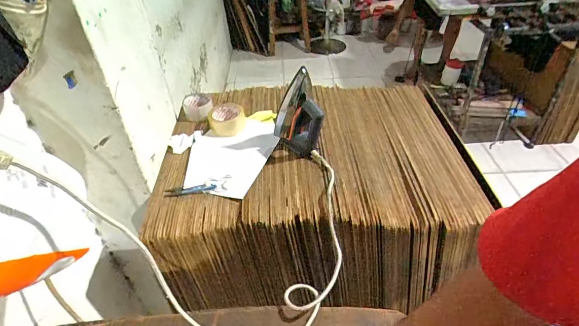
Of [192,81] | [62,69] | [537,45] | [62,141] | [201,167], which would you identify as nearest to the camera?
[62,69]

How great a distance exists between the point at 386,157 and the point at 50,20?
750 millimetres

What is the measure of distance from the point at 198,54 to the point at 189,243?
1612mm

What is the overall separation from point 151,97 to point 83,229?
37.0 cm

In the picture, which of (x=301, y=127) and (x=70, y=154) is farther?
(x=301, y=127)

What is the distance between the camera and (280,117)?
918 millimetres

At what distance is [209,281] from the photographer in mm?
857

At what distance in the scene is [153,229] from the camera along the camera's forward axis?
2.467 feet

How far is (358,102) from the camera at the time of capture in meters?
1.16

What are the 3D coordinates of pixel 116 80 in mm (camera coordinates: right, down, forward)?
(-328, -156, 672)

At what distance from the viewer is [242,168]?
86.6 centimetres

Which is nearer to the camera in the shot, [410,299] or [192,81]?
[410,299]

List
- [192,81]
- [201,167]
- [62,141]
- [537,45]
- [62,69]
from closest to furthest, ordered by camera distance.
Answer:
[62,69], [62,141], [201,167], [537,45], [192,81]

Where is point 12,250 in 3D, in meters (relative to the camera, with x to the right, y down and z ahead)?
(-0.284, 0.089, 0.365)

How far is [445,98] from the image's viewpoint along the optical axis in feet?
7.07

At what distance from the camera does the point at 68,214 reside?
33.51 inches

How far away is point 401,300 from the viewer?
0.91 m

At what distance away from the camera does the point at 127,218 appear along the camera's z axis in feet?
2.78

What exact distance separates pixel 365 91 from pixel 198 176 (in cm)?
62.4

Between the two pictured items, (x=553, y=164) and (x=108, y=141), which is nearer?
(x=108, y=141)

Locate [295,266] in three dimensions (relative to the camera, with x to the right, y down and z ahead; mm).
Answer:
(15, 251, 858)

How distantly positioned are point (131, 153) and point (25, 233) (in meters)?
0.38

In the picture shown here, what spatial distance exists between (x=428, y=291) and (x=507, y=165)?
1.50m
